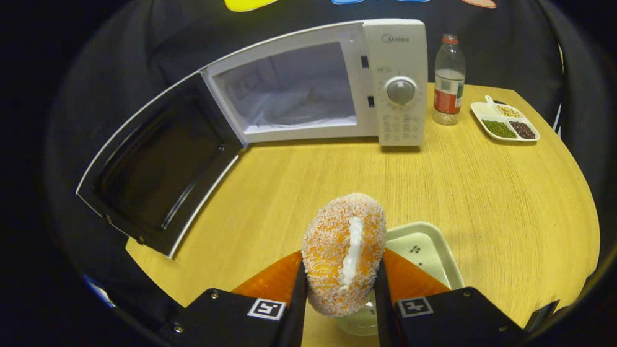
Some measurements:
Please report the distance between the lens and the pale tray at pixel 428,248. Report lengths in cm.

20.2

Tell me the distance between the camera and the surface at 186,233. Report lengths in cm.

34.5

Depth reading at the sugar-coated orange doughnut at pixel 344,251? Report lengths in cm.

10.9

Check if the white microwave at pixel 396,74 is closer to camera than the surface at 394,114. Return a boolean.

true

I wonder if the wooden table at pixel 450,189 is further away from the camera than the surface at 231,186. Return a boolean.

false

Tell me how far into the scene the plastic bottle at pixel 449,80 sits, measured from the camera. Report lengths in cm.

25.9

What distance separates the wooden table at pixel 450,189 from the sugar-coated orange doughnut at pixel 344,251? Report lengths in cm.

23.8

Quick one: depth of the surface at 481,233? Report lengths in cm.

17.9

